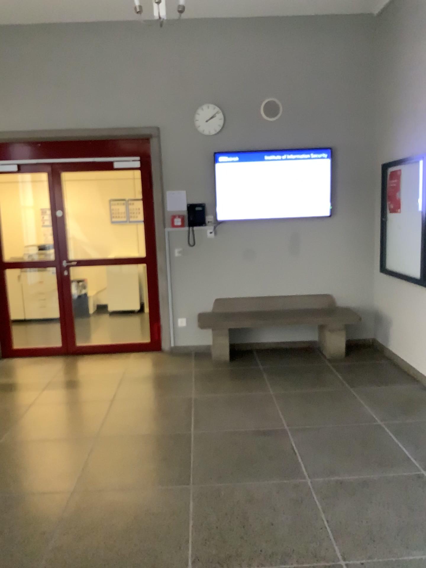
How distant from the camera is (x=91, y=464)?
3.06m

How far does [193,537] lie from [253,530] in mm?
302

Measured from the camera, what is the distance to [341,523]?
7.92ft

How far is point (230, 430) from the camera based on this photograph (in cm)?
346

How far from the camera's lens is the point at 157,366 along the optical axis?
16.3 ft

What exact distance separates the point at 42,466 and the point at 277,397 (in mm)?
1920

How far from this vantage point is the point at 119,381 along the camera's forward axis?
4.53 m

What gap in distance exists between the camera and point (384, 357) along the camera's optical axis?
4.74 m

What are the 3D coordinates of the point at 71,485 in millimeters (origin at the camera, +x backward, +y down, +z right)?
(-2816, 1231, -834)

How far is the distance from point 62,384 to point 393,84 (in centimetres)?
434

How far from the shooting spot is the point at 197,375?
466cm

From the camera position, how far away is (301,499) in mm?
2619

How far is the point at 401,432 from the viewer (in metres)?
3.32

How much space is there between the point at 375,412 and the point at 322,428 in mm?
503

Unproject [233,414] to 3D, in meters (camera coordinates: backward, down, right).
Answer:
(-3.72, 1.07, 0.16)

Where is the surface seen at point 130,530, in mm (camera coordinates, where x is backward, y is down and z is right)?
(-2420, 1284, -413)
